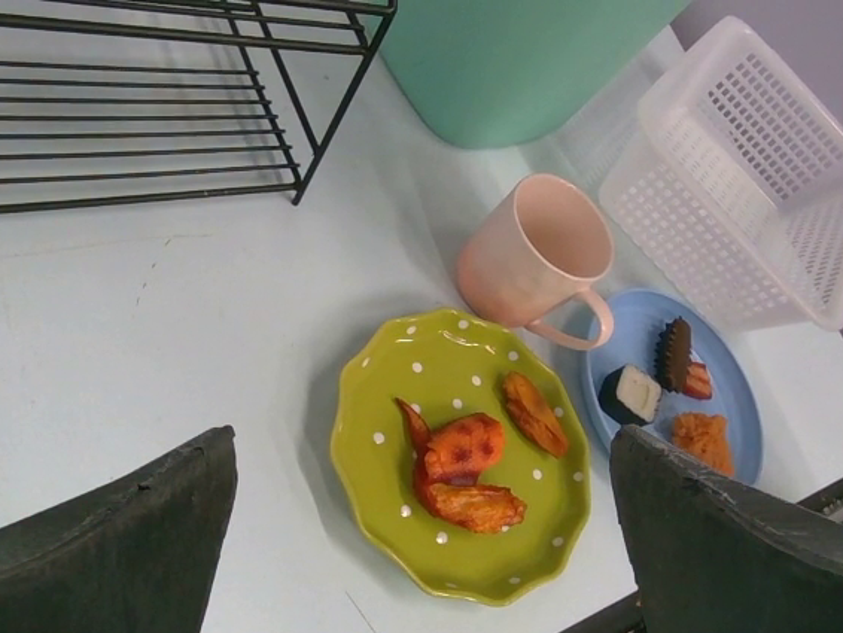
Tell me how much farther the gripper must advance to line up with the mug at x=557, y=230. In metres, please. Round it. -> 0.31
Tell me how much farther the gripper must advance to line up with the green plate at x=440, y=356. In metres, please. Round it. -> 0.21
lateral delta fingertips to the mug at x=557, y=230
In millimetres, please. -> 101 right
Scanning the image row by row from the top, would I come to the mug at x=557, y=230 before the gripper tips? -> yes
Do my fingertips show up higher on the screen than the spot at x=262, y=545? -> yes
